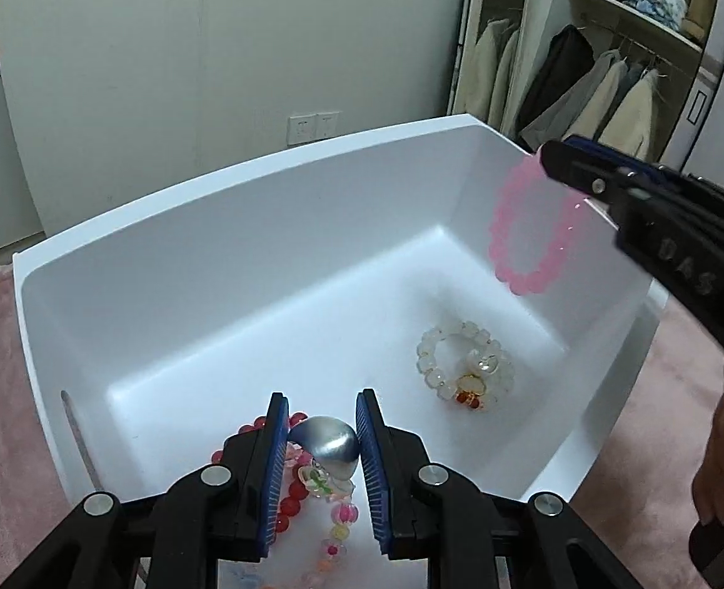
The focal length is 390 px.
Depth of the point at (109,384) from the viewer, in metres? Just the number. 0.172
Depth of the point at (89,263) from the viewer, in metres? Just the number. 0.123
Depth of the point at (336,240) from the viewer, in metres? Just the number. 0.229
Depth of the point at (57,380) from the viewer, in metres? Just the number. 0.100
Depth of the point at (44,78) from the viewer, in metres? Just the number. 0.416
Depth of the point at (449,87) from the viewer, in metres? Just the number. 1.201
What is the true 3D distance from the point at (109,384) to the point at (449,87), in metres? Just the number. 1.370
